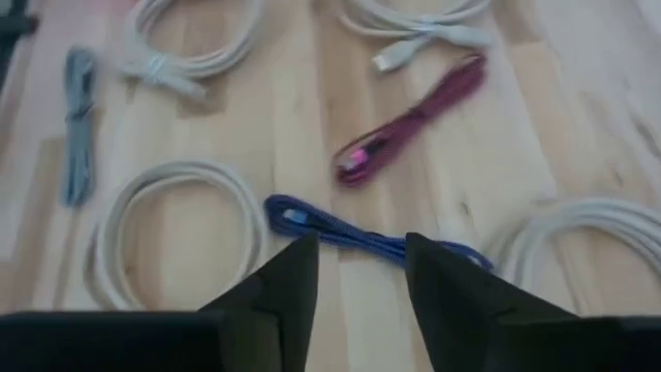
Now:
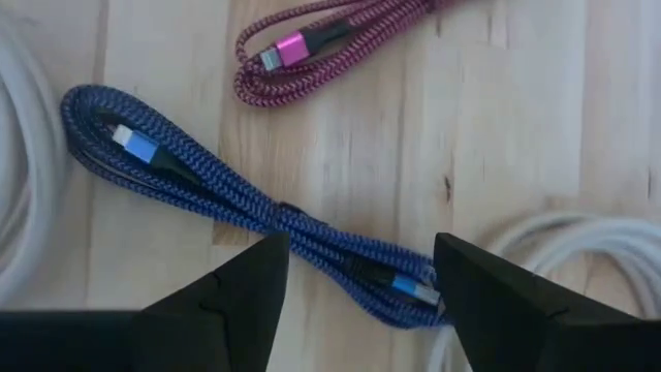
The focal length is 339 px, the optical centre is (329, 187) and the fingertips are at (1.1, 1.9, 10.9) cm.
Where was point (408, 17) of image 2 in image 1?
[413, 128]
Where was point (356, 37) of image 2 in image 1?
[389, 144]
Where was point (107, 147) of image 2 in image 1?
[285, 220]
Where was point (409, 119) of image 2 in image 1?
[430, 177]
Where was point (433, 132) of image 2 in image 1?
[446, 181]
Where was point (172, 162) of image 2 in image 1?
[314, 220]
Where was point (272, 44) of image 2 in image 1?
[349, 156]
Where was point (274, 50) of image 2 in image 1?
[349, 159]
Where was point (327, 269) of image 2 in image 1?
[402, 259]
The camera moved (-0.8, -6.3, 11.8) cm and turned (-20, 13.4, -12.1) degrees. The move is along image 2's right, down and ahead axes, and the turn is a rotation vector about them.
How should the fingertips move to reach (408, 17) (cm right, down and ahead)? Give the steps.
Same point in image 1: (413, 128)
Lens distortion: small
Corrected for the turn = (413, 128) rotated by (20, -13.4, 12.1) degrees = (362, 11)
Shift in x = 362 - 408 = -46 px
Pixels from centre = 362 - 329 = 33 px
Depth = (focal length · move right - pixels from centre · move ahead) / shift = (339 · (-0.8) - 33 · 11.8) / (-46) = (-271.2 - 389.4) / (-46) = -660.6 / (-46) = 14.4 cm
Right of the camera = (x - centre x) · depth / focal length = (408 - 329) · 14.4 / 339 = 3.4 cm
Down from the camera = (y - centre y) · depth / focal length = (17 - 187) · 14.4 / 339 = -7.2 cm
From the fingertips = (right, down, depth) - fingertips = (3.4, -7.2, 14.4) - (1.1, 1.9, 10.9) = (2.3, -9.1, 3.5) cm
Would the fingertips close on that exact spot? no
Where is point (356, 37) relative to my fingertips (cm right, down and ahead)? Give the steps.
Same point in image 1: (389, 144)
Lens distortion: small
Corrected for the turn = (389, 144) rotated by (20, -13.4, 12.1) degrees = (333, 22)
Shift in x = 333 - 356 = -23 px
Pixels from centre = 333 - 329 = 4 px
Depth = (focal length · move right - pixels from centre · move ahead) / shift = (339 · (-0.8) - 4 · 11.8) / (-23) = (-271.2 - 47.2) / (-23) = -318.4 / (-23) = 13.8 cm
Right of the camera = (x - centre x) · depth / focal length = (356 - 329) · 13.8 / 339 = 1.1 cm
Down from the camera = (y - centre y) · depth / focal length = (37 - 187) · 13.8 / 339 = -6.1 cm
From the fingertips = (right, down, depth) - fingertips = (1.1, -6.1, 13.8) - (1.1, 1.9, 10.9) = (0.0, -8.0, 2.9) cm
Would the fingertips close on that exact spot? no
